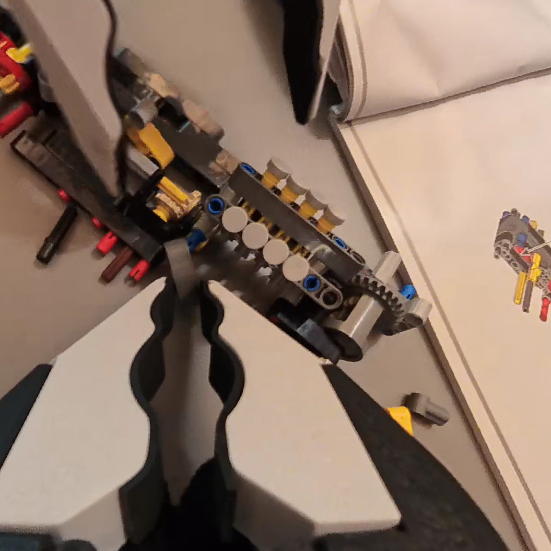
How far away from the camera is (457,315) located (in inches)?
7.81

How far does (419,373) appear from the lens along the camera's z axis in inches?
7.37

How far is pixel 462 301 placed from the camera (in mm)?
201

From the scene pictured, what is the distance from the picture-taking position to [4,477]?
59 millimetres

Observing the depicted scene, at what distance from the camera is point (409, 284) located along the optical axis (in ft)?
0.643

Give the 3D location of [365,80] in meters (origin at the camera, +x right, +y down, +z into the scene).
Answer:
(0.033, -0.077, 0.194)

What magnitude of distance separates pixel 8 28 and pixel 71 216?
0.072 meters

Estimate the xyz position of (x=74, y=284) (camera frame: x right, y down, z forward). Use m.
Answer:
(-0.076, 0.004, 0.146)

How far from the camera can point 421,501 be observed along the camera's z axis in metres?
0.068

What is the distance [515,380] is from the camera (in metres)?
0.199

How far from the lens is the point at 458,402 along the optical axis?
0.622ft

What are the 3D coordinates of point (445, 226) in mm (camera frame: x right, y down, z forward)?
(71, -18, 210)

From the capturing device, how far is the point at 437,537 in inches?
2.48
